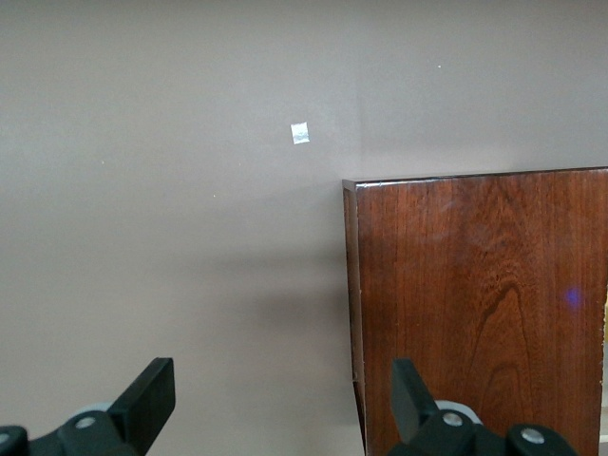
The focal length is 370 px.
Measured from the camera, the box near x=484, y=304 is 0.379 m away.
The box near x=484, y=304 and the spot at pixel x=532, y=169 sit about 0.298 m from each other.
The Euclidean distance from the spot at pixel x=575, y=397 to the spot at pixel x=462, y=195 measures 0.256 m.
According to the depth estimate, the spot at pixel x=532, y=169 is 0.561 m from the camera.
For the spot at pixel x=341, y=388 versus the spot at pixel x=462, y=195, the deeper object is the spot at pixel x=341, y=388.
